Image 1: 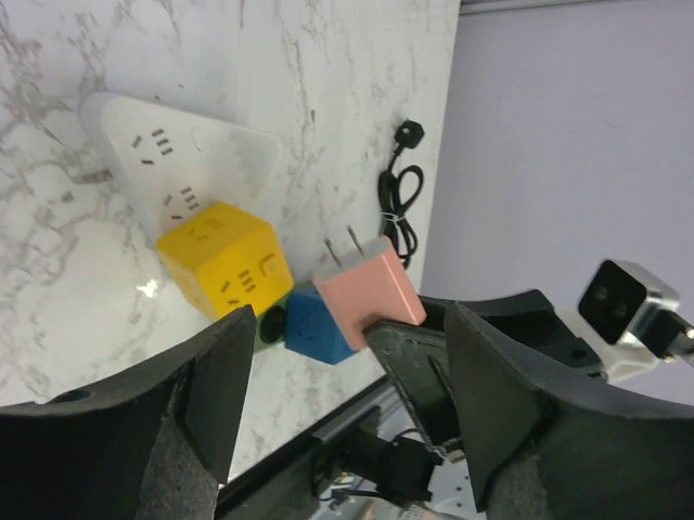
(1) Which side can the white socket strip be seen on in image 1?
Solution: left
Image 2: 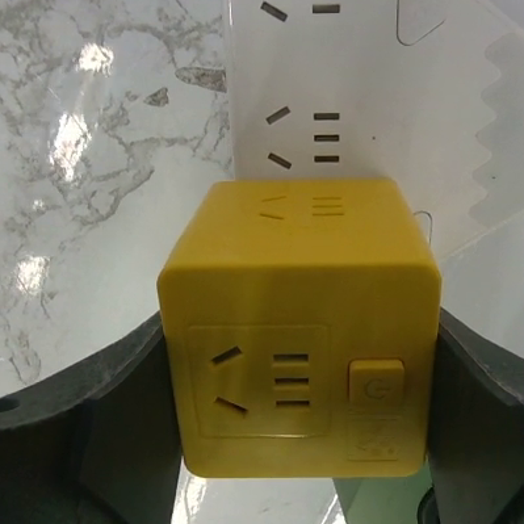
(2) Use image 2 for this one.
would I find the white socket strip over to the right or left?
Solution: right
